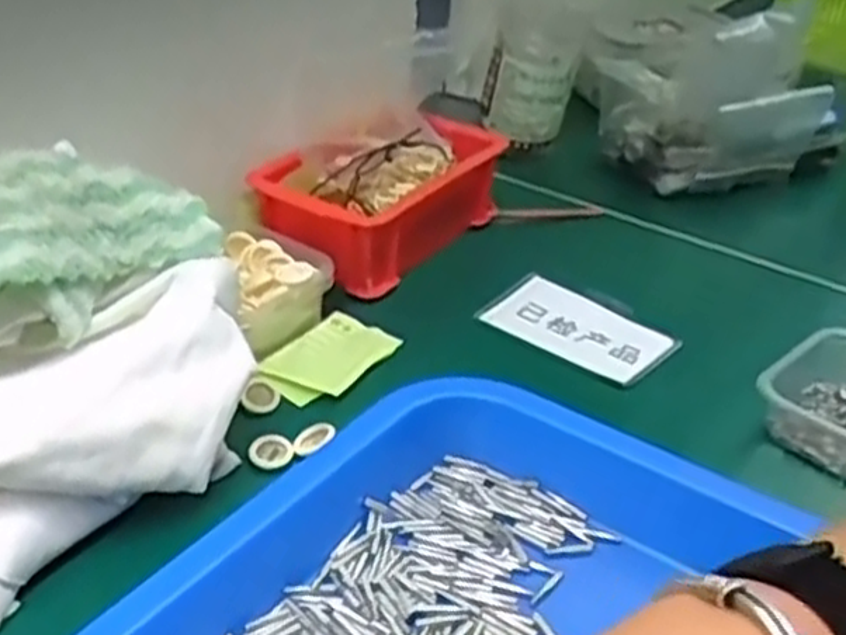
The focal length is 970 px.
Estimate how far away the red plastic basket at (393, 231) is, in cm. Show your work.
Opposite edges: (257, 213), (508, 145)
True span ≈ 15.8 cm
Span in pixels = √((508 − 257)² + (213 − 145)²) = 260 px
Distance = focal length × true span / span in pixels = 970 × 15.8 / 260 = 58.9 cm
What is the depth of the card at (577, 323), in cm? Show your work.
Opposite edges: (503, 295), (656, 366)
True span ≈ 9.1 cm
Span in pixels = √((656 − 503)² + (366 − 295)²) = 169 px
Distance = focal length × true span / span in pixels = 970 × 9.1 / 169 = 52.2 cm
